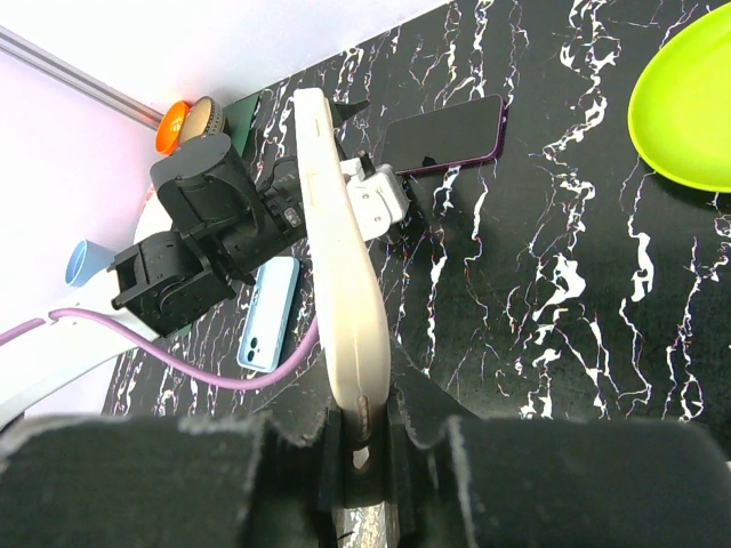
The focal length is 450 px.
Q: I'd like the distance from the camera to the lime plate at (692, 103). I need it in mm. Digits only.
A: 327
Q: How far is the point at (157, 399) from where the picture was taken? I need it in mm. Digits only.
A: 734
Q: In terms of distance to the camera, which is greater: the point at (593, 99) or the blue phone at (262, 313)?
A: blue phone at (262, 313)
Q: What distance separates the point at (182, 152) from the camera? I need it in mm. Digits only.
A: 341
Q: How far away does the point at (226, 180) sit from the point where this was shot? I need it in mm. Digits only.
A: 330
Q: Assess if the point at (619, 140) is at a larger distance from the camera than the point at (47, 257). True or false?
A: false
